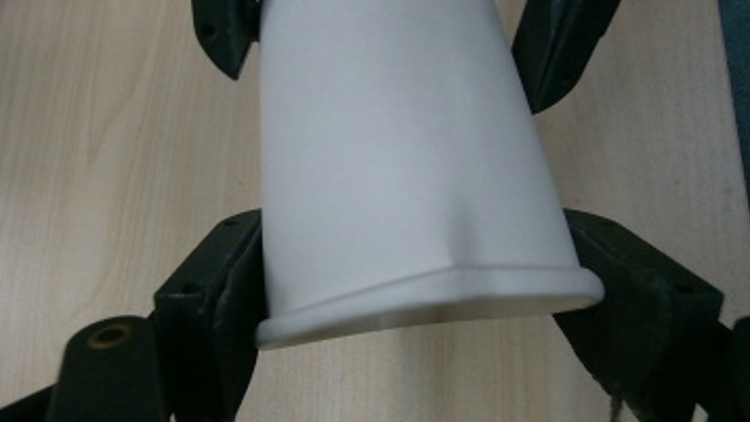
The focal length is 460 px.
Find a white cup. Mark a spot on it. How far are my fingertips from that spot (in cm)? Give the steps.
Where the fingertips would meet: pixel (414, 236), depth: about 11.4 cm
White cup: pixel (417, 236), depth: about 6.1 cm
Forward = object depth - fingertip depth = 6.1 - 11.4 = -5.3 cm
Right of the fingertips: about -0.4 cm
Down from the fingertips: about -0.3 cm
Total distance = sqrt(forward^2 + right^2 + down^2) = sqrt((-5.3)^2 + (-0.4)^2 + (-0.3)^2) = 5.3 cm
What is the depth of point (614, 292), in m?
0.075
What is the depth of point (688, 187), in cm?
15.3
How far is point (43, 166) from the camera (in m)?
0.209
